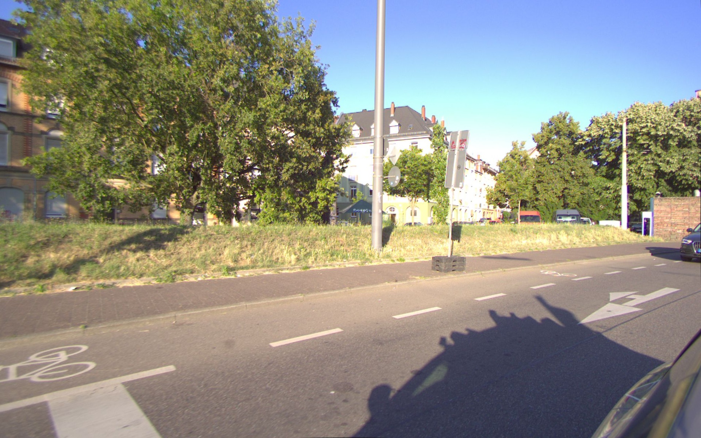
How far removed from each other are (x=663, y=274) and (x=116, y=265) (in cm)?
1322

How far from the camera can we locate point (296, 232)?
10.9m

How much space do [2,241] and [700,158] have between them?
173ft

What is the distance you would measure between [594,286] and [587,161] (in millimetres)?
45266

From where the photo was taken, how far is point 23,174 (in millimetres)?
24631

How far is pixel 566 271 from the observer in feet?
32.3

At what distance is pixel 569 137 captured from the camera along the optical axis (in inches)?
1817

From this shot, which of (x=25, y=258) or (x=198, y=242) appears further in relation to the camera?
(x=198, y=242)

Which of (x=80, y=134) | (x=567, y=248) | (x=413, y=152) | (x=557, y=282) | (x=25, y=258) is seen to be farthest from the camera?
(x=413, y=152)

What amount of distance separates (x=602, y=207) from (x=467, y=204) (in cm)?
2881

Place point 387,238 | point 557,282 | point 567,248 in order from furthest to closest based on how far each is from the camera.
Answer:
point 567,248 > point 387,238 > point 557,282

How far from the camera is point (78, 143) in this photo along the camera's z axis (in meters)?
13.0

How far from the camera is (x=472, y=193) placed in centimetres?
7450

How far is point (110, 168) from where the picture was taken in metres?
15.1

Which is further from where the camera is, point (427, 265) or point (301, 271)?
point (427, 265)

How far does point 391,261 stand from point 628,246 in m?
14.3

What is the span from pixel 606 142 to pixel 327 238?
1962 inches

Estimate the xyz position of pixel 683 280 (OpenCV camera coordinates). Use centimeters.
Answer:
(813, 153, 872)

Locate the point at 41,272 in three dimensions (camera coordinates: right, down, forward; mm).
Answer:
(-5351, 979, 6375)

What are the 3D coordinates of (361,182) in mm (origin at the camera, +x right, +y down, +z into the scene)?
(2617, -5180, 60198)

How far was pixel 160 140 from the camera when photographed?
54.3 ft

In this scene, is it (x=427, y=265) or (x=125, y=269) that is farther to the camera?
(x=427, y=265)

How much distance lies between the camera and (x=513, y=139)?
5418cm
